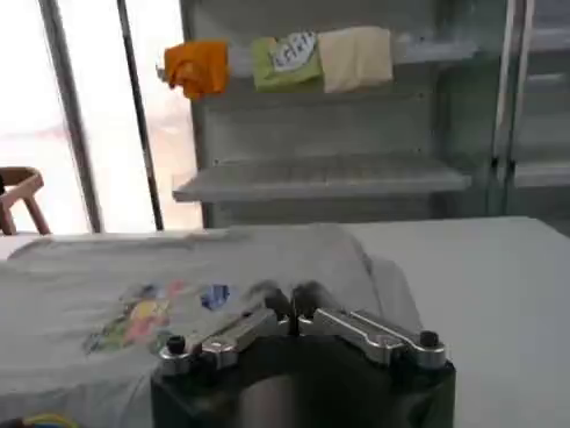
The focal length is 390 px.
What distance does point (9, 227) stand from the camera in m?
1.430

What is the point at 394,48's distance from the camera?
105.3cm

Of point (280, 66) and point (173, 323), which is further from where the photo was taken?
point (280, 66)

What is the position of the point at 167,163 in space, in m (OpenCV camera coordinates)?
(-0.550, -0.235, 1.801)

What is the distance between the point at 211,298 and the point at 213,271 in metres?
0.073

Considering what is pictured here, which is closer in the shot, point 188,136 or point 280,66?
point 280,66

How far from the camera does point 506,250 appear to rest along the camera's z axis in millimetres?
513

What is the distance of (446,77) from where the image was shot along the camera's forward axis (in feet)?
4.363

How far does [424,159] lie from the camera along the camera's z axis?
136.8 cm

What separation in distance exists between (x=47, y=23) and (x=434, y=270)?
78.70 inches

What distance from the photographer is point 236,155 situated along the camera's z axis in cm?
154.8

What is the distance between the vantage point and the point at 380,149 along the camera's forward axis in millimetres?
1492

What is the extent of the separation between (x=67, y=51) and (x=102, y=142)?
425 millimetres

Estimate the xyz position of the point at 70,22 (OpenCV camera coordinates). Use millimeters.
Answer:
(-963, -854, 1712)

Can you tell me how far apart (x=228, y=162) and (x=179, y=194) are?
36.7cm

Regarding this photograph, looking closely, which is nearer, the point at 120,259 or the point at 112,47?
the point at 120,259

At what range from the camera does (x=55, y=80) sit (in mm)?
1798
